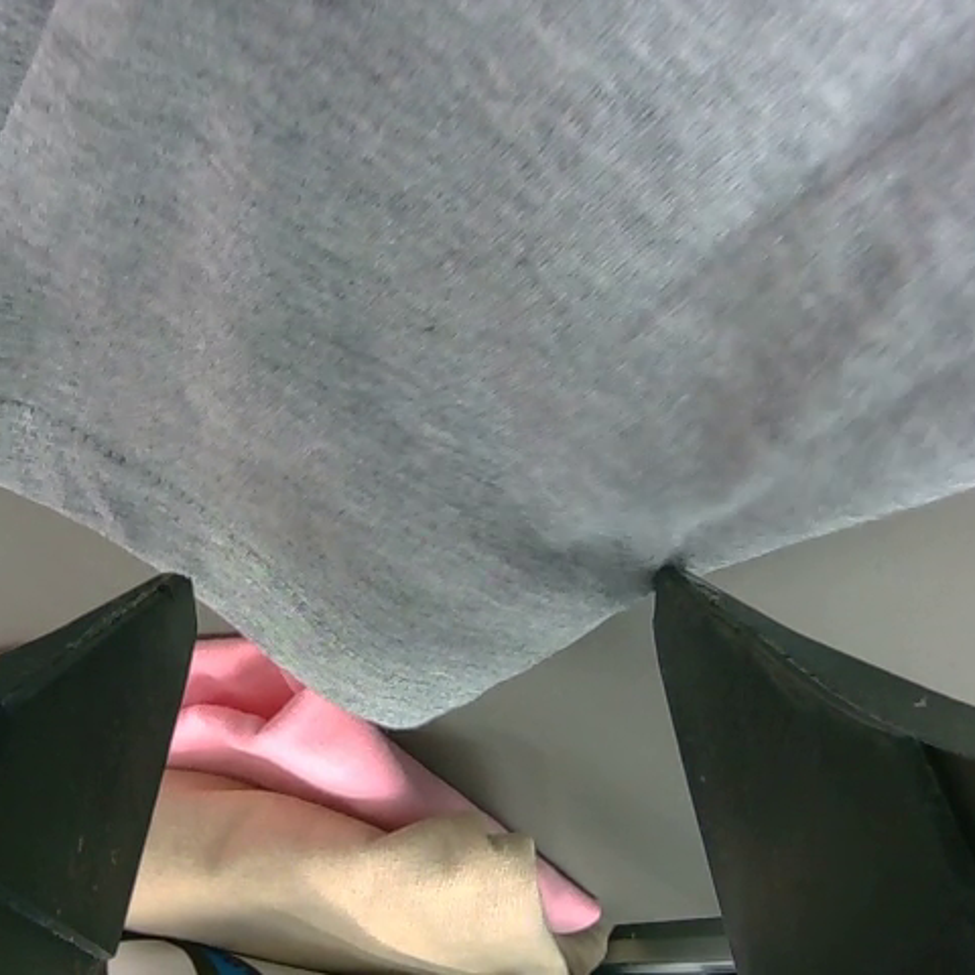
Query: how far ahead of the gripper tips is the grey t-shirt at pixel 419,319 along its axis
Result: 9mm
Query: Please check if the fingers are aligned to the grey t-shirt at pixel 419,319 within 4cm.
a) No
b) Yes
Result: a) No
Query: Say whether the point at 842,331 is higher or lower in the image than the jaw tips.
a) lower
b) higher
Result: b) higher
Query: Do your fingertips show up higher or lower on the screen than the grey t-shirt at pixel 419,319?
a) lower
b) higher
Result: a) lower
